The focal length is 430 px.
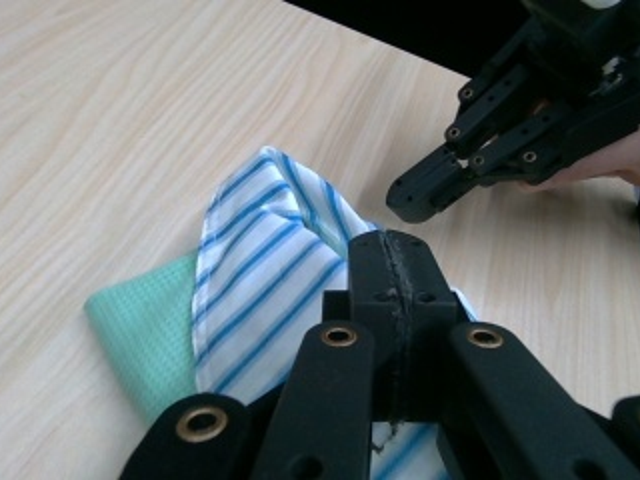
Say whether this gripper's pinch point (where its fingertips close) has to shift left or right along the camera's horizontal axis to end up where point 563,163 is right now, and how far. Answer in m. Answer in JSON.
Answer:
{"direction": "right", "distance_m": 0.090}

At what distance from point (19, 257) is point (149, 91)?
0.131 m

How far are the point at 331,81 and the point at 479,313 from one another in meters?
0.199

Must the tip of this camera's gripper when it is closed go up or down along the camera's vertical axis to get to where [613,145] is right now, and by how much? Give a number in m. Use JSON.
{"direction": "up", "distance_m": 0.050}

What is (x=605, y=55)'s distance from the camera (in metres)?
0.155

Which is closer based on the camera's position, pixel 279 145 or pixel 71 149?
pixel 71 149

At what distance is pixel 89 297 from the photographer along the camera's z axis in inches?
7.34

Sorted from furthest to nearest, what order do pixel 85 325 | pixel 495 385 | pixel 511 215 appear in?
1. pixel 511 215
2. pixel 85 325
3. pixel 495 385

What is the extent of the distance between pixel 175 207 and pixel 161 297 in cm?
5.9

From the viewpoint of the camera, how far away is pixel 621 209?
29.9 cm

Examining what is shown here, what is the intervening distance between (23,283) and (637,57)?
0.269 meters

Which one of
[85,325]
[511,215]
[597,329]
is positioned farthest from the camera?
[511,215]

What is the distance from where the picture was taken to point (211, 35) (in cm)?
32.4

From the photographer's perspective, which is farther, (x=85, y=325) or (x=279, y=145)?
(x=279, y=145)

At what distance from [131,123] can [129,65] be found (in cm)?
5.6

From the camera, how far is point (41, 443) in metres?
0.157

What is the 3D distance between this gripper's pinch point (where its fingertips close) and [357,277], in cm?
2.5

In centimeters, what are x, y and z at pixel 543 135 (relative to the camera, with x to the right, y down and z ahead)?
(9.7, -4.6, 18.2)

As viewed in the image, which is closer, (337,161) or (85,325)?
(85,325)

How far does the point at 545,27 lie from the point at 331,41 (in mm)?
212

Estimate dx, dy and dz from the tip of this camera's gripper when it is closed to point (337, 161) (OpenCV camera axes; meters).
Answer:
(-0.006, -0.056, 0.161)

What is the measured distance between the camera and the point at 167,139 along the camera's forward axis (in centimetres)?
25.4

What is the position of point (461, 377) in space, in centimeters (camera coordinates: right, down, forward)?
(2.2, 2.1, 6.6)

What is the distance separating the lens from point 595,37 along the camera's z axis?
5.79 inches

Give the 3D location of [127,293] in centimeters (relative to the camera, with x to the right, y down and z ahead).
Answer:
(-8.1, 2.2, 18.7)

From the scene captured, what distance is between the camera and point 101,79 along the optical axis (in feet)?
0.894

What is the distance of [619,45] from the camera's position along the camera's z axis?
0.499 feet
